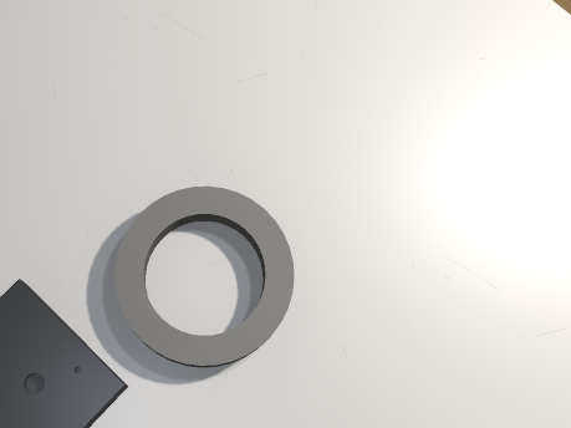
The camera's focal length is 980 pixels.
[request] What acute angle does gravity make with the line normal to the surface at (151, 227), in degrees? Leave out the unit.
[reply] 0
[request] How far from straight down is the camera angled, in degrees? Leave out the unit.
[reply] 13
